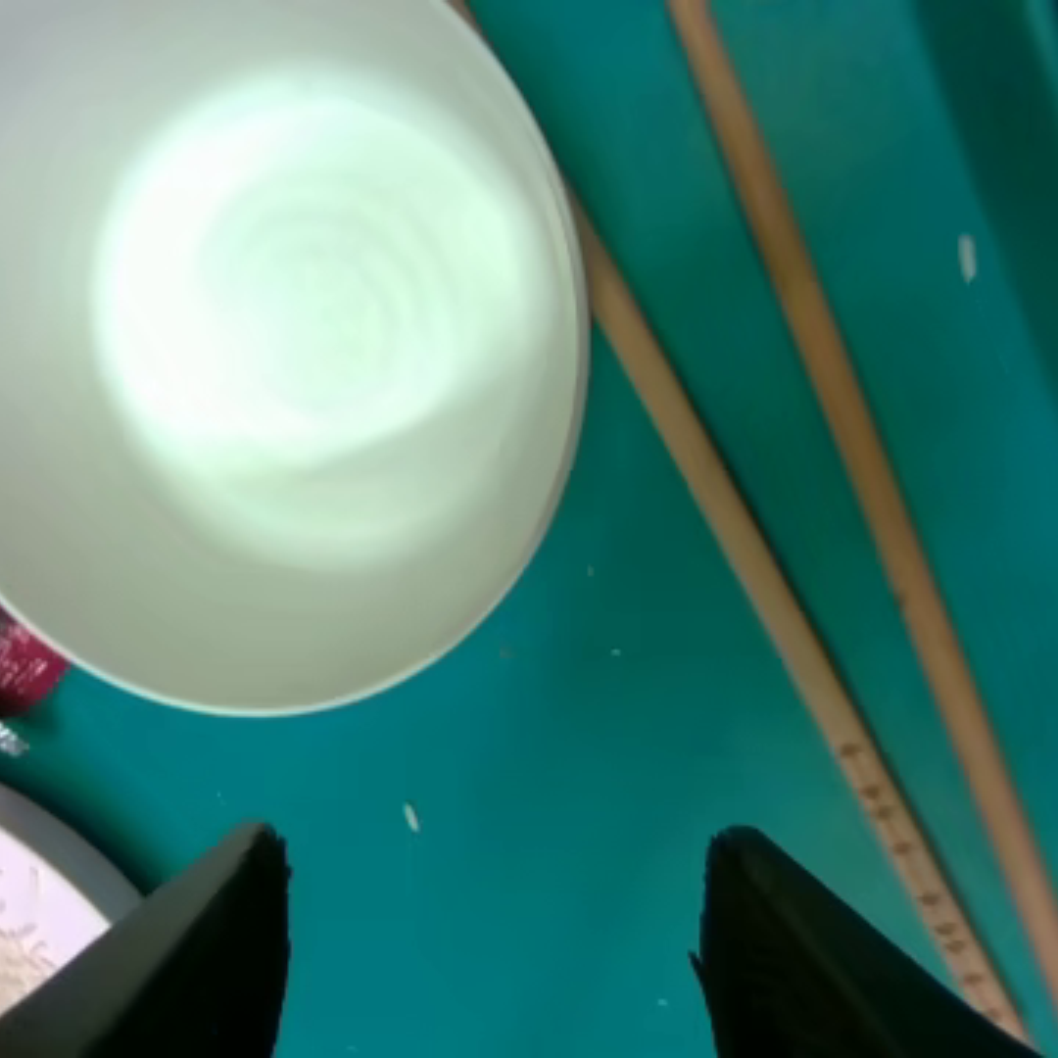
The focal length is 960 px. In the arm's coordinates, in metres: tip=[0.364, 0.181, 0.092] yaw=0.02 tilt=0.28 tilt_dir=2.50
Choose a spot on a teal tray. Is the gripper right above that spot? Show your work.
Teal tray: at (601, 736)
Where the gripper would land: (607, 576)
Error right in the picture ≈ -0.001 m
Error up in the picture ≈ -0.034 m
Picture right, in the arm's axes = (cos(yaw), sin(yaw)) = (cos(0.02), sin(0.02)) = (1.000, 0.020)
Picture up, in the arm's axes = (-sin(yaw), cos(yaw)) = (-0.020, 1.000)
Move = error right × picture right + error up × picture up = -0.001 × (1.000, 0.020) + (-0.034) × (-0.020, 1.000) = (0.000, -0.034) m
New position = tip + move = (0.364, 0.181) + (0.000, -0.034) = (0.364, 0.147) m
Length of the move = √(0.000² + (-0.034)²) = 0.034 m
Lined up (within 0.02 m)? 0.034 ≥ 0.02, so no
